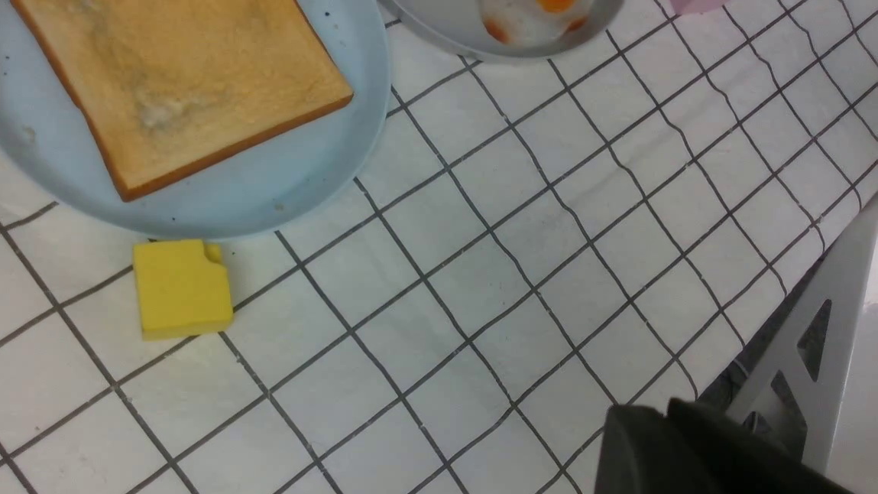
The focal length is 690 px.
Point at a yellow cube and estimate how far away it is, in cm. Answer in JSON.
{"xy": [179, 270], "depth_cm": 28.5}
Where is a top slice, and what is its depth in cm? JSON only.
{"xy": [193, 75], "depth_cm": 32.0}
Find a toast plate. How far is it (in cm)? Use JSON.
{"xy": [238, 199], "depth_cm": 33.6}
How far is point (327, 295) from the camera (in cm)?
34.0
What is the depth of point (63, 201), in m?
0.294
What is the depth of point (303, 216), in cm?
33.5
